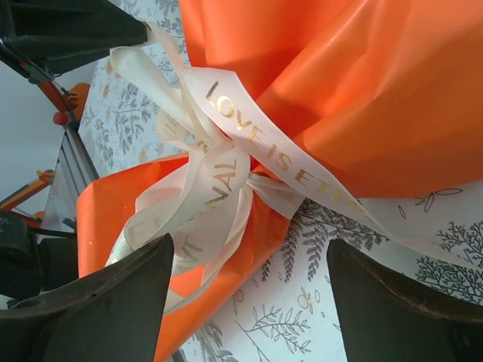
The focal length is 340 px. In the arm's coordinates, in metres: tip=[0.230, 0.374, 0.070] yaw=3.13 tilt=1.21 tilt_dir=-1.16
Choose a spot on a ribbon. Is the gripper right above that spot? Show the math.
Ribbon: at (199, 204)
Going straight down, the gripper lands at: (325, 247)
Error right in the image ~ -0.004 m
Error up in the image ~ 0.017 m
Image right, in the arm's axes = (cos(yaw), sin(yaw)) = (cos(3.13), sin(3.13)) = (-1.000, 0.012)
Image up, in the arm's axes = (-sin(yaw), cos(yaw)) = (-0.012, -1.000)
Move = error right * image right + error up * image up = -0.004 * (-1.000, 0.012) + 0.017 * (-0.012, -1.000) = (0.004, -0.017) m
Goal = tip + move = (0.230, 0.374) + (0.004, -0.017) = (0.234, 0.357) m
Distance to move = sqrt(0.004**2 + (-0.017)**2) = 0.017 m
Lined up (within 0.02 m)? 0.017 < 0.02, so yes
